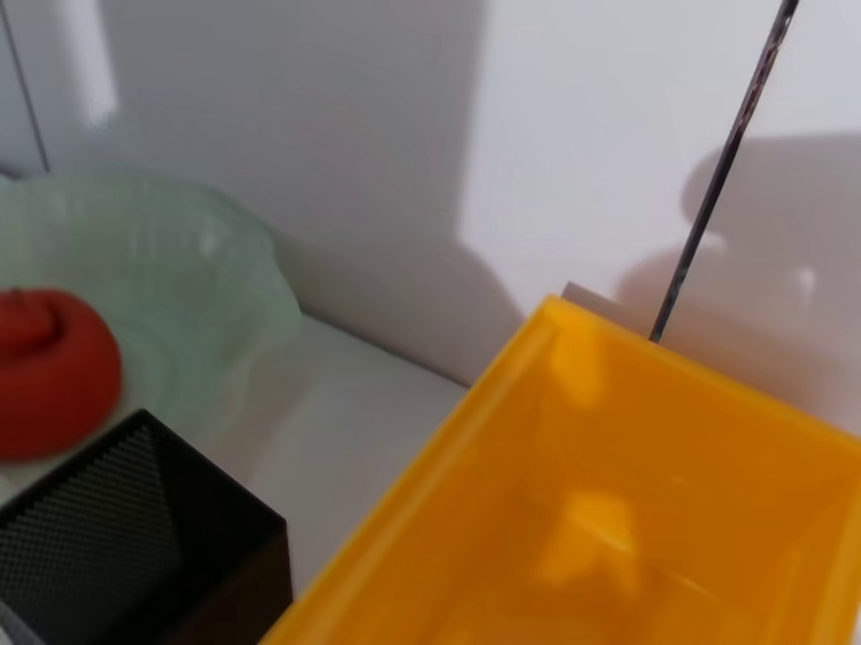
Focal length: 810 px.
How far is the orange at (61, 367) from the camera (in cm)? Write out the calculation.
Actual span ≈ 7.6 cm
Opposite edges: (61, 292), (61, 450)
Span in pixels = 450 − 292 = 158 px
Distance = focal length × actual span ÷ span in pixels = 810 × 7.6 ÷ 158 = 39.0 cm
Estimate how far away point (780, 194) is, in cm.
30.8
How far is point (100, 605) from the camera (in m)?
0.314
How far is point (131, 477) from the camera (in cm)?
29.3
